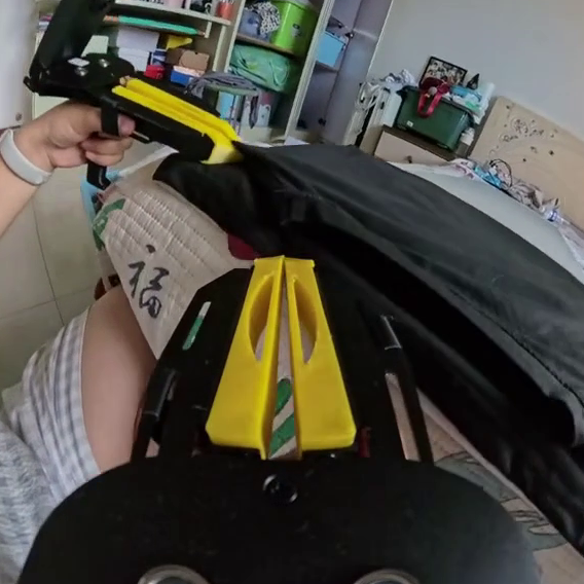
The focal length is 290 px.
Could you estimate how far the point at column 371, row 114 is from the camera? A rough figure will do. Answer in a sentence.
The point at column 371, row 114 lies at roughly 7ft from the camera.
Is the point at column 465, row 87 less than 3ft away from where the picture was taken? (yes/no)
No
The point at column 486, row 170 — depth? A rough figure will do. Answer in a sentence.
The distance between the lens and the point at column 486, row 170 is 5ft.
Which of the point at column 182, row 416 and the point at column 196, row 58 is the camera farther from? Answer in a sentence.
Looking at the point at column 182, row 416 and the point at column 196, row 58, the one further back is the point at column 196, row 58.
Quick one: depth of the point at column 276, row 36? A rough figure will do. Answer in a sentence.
The point at column 276, row 36 is at a depth of 6ft.
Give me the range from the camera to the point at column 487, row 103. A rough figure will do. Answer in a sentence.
Looking through the camera, the point at column 487, row 103 is about 6ft away.
